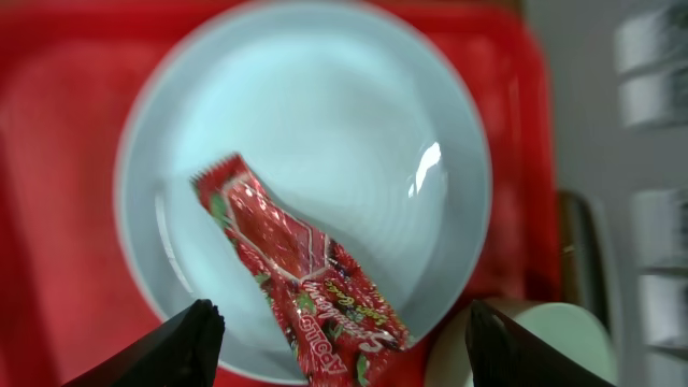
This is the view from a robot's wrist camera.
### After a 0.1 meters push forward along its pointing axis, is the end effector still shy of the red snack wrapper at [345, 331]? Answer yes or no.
no

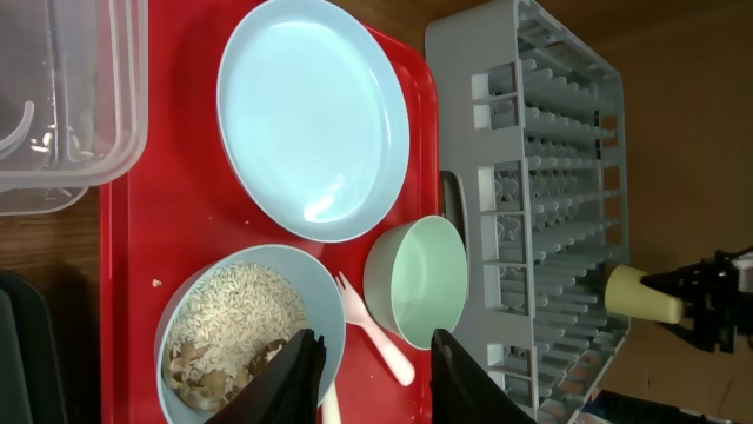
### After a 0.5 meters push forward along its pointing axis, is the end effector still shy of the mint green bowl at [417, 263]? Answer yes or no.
no

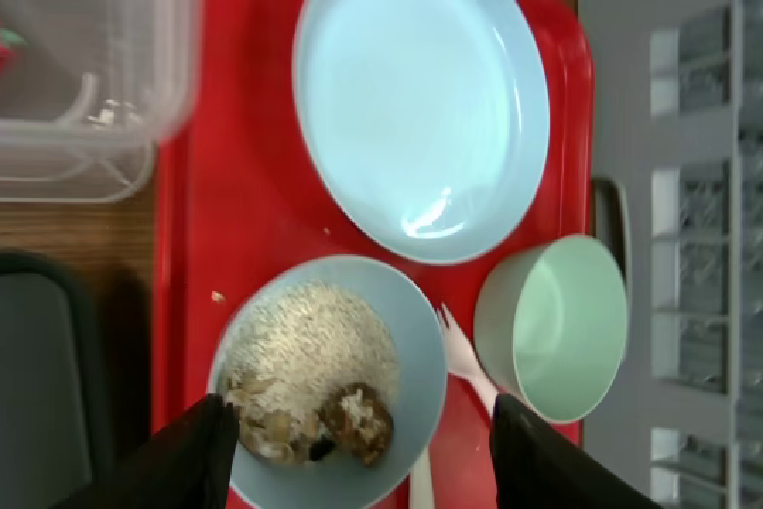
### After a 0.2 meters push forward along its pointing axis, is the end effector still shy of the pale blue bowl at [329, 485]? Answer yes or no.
no

